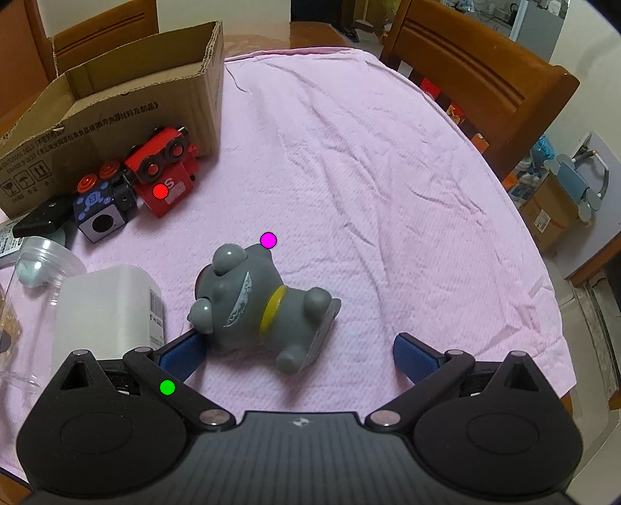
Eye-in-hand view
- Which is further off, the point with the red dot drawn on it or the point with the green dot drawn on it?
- That would be the point with the red dot drawn on it.
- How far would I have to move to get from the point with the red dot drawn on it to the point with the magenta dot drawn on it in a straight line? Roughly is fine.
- Estimated: 0.08 metres.
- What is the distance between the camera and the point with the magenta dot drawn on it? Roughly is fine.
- Somewhere near 0.18 metres.
